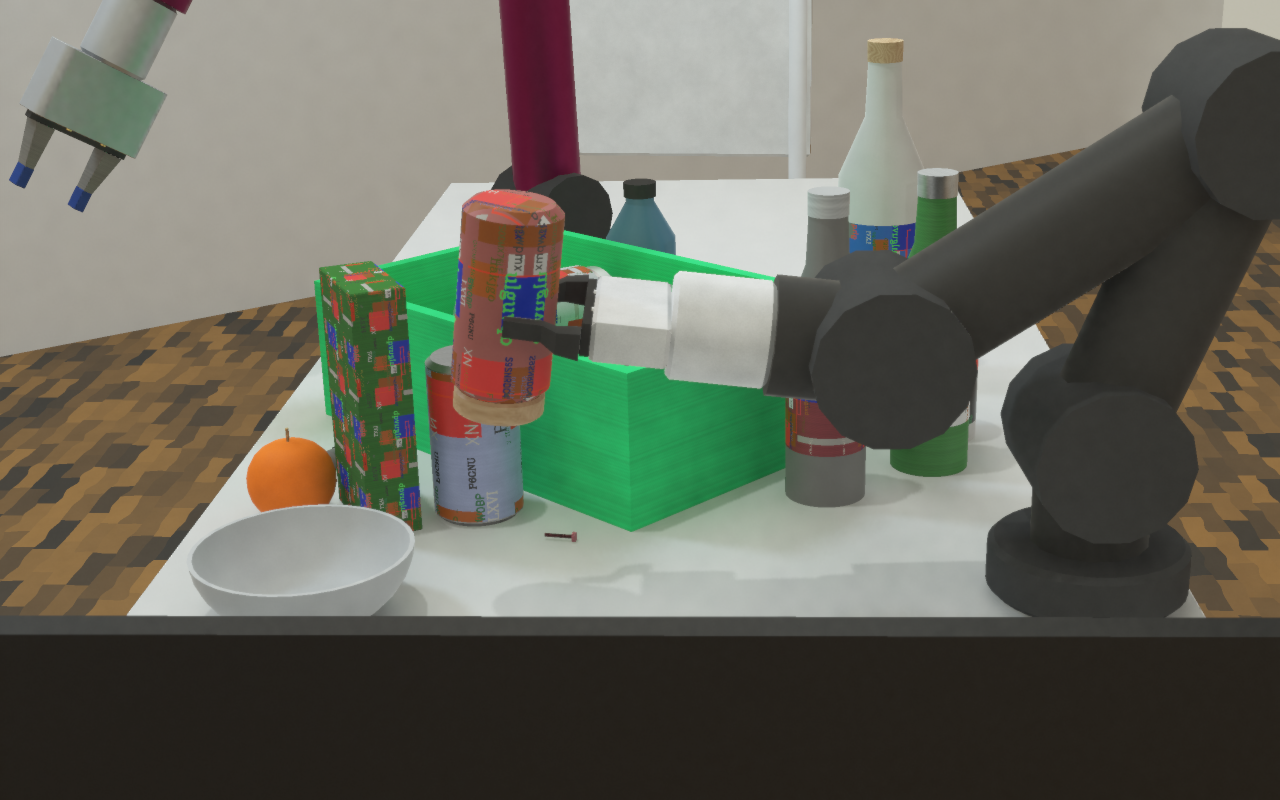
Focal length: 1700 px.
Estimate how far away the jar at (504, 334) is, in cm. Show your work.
Physical span: about 14.5 cm
Edge pixels: (499, 425), (514, 190)
Span in pixels = sqrt((514 - 499)^2 + (425 - 190)^2) = 235 px
Depth = focal length * physical span / span in pixels = 1700 * 14.5 / 235 = 104.9 cm
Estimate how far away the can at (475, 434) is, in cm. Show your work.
Physical span: about 6.4 cm
Edge pixels: (430, 438), (519, 432)
Span in pixels = sqrt((519 - 430)^2 + (438 - 432)^2) = 89 px
Depth = focal length * physical span / span in pixels = 1700 * 6.4 / 89 = 122.2 cm
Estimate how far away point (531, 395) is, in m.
1.05
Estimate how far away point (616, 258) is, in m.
1.53
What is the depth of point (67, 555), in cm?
269.5
